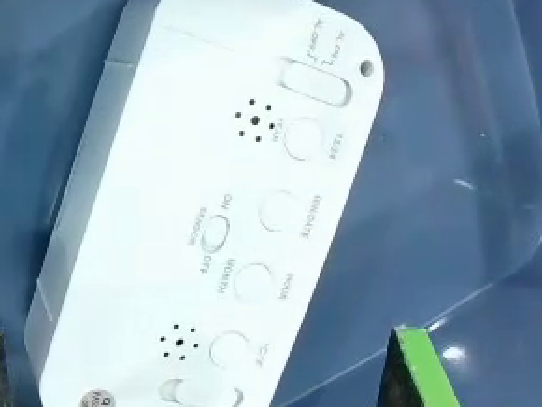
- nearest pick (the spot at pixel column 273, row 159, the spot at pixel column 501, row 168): the spot at pixel column 273, row 159
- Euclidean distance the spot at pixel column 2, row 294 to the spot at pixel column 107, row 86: 8.1 centimetres
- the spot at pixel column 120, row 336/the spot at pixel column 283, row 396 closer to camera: the spot at pixel column 120, row 336
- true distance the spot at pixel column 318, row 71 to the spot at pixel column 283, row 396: 14.0 centimetres
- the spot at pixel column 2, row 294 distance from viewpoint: 21.3 centimetres
